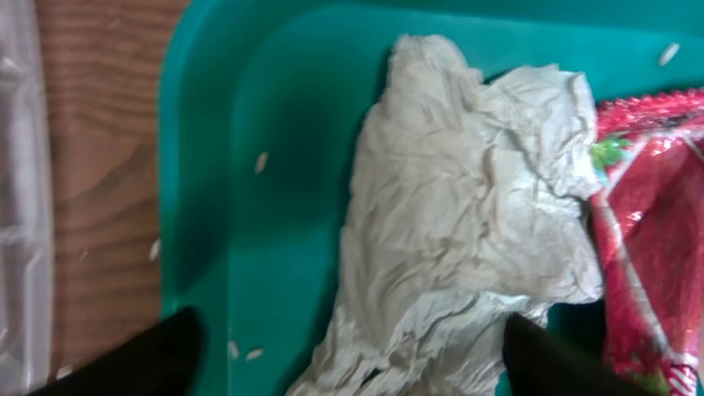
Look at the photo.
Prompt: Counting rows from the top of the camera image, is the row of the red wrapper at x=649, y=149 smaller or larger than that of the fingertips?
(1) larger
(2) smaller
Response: 2

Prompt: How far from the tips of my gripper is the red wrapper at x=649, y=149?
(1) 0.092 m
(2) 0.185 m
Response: 1

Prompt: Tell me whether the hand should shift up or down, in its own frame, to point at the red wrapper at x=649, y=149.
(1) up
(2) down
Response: 1

